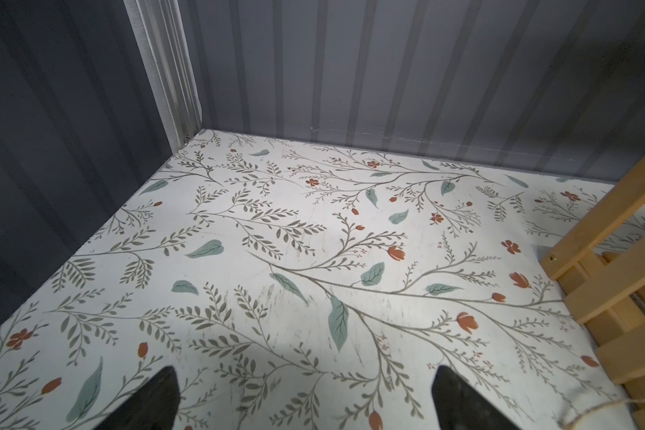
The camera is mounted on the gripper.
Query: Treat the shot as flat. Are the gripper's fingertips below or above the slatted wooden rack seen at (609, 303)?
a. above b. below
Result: b.
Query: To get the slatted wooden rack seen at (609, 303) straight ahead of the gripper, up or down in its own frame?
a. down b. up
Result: a.
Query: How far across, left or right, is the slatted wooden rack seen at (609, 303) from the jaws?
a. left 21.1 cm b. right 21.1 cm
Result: b.
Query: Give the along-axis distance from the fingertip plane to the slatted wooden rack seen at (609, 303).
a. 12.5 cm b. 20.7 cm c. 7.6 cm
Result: c.
